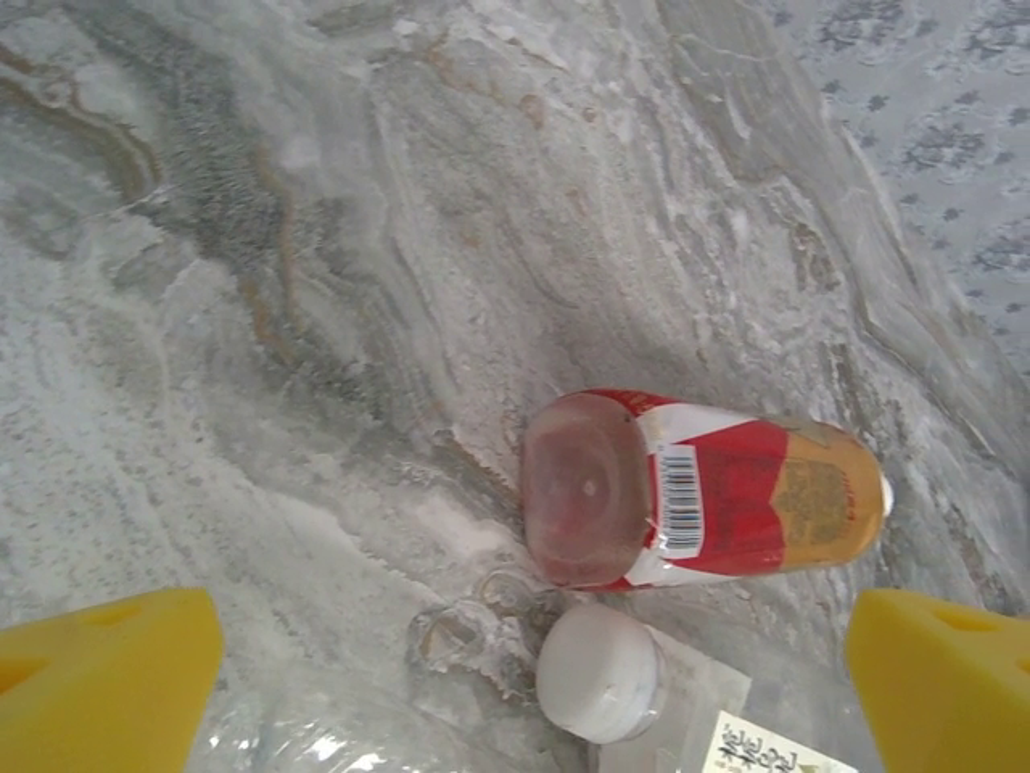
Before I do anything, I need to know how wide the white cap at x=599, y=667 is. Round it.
Roughly 4 centimeters.

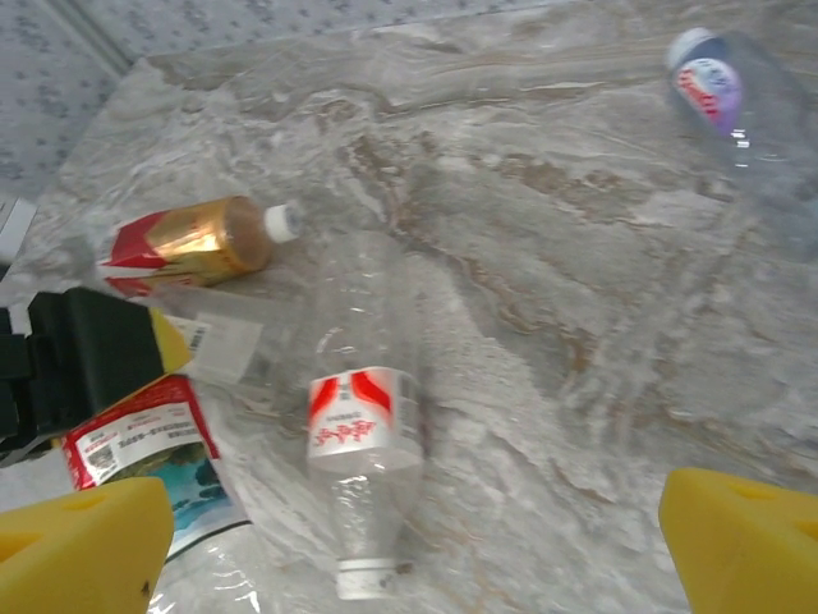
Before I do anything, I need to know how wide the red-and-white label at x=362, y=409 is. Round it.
Roughly 5 centimeters.

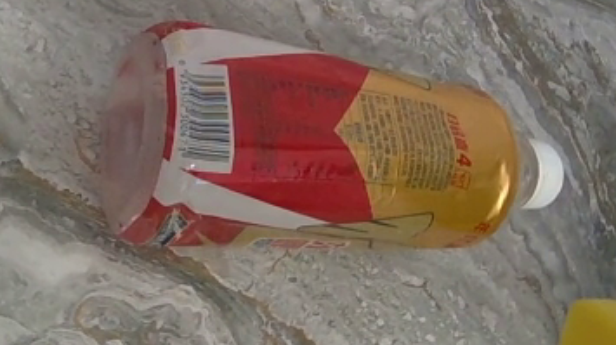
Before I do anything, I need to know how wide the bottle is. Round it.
Roughly 6 centimeters.

